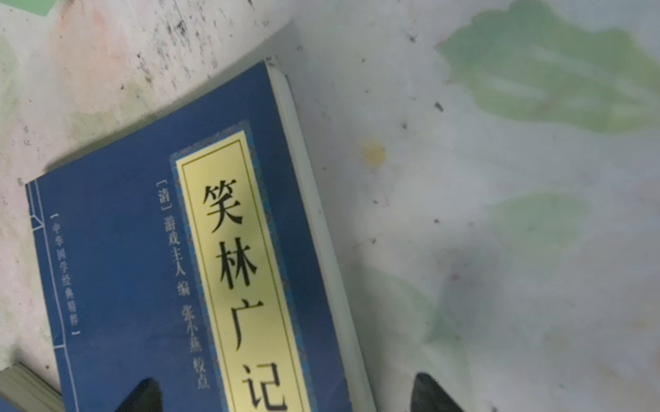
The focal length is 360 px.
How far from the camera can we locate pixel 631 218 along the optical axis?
0.098 m

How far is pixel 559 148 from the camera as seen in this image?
99 millimetres

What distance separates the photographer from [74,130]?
0.471 ft

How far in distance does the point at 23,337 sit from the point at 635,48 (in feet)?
0.883

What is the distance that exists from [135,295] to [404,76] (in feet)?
0.370

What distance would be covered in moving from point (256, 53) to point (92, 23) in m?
0.078

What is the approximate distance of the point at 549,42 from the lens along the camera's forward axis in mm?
97

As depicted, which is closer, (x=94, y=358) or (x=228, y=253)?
(x=228, y=253)

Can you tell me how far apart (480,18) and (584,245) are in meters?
0.060

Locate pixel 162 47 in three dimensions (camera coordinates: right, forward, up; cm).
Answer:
(-6.3, 12.5, 5.6)

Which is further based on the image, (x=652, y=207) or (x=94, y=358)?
(x=94, y=358)

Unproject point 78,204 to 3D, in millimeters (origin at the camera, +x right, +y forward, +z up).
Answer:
(-99, 128, 0)

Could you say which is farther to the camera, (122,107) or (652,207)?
(122,107)

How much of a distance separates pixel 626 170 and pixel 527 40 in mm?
38

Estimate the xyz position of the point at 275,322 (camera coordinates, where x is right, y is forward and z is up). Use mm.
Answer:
(-16, 99, -30)

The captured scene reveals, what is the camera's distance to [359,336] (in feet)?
0.384

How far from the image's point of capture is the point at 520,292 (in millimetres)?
104

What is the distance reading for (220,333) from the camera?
10.7 cm

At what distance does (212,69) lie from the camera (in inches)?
4.77

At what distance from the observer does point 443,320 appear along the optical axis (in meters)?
0.109
